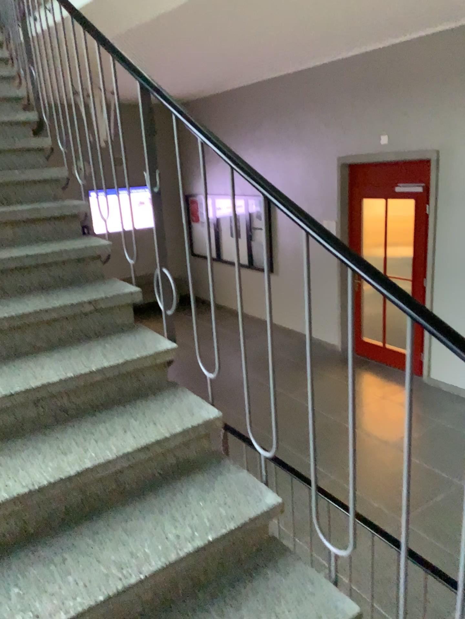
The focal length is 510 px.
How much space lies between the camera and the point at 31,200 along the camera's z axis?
100 inches

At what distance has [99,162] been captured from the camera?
2.30m

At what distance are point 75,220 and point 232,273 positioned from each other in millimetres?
1220

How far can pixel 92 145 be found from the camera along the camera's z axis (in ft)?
7.66

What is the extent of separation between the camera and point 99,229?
2.08m

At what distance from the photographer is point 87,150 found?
235 centimetres

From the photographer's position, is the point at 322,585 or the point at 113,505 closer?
the point at 322,585

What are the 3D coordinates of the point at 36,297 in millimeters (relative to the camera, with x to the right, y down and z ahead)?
(-784, -21, 2066)

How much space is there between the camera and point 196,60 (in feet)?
15.7

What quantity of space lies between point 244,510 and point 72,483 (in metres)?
0.49

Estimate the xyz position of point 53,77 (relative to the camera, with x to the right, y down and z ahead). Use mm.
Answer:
(-946, -1198, 2729)

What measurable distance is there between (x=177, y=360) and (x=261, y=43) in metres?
3.68

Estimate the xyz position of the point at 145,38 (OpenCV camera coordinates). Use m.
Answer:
(-0.68, -2.09, 4.05)

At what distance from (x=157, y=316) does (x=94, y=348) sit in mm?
318

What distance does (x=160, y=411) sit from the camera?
175 centimetres

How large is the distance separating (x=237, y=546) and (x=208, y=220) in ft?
3.13

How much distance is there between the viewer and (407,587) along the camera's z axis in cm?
279

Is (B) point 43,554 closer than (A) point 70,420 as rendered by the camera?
Yes

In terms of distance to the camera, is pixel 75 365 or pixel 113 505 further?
pixel 75 365

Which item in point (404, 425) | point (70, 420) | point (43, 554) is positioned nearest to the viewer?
point (404, 425)

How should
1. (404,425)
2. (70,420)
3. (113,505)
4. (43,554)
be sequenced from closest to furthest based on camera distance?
1. (404,425)
2. (43,554)
3. (113,505)
4. (70,420)

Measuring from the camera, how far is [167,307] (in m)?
1.94

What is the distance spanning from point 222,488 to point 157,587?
35 cm
